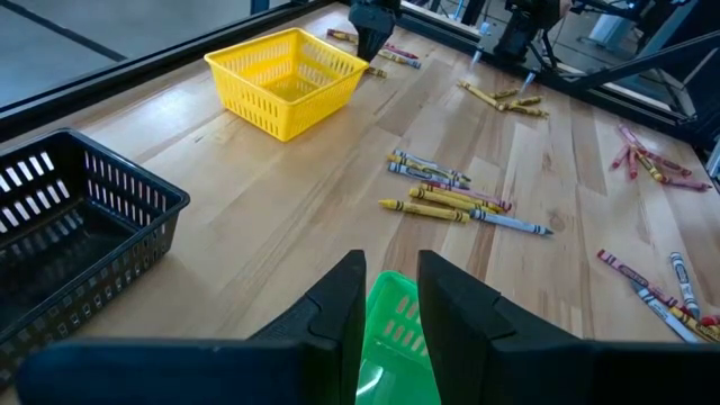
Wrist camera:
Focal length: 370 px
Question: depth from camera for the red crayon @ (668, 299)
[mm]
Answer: Approximately 345 millimeters.

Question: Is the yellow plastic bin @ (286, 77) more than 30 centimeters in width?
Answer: No.

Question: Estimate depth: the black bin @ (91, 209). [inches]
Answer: Approximately 10.6 inches.

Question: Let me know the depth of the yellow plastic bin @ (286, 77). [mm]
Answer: Approximately 469 millimeters.

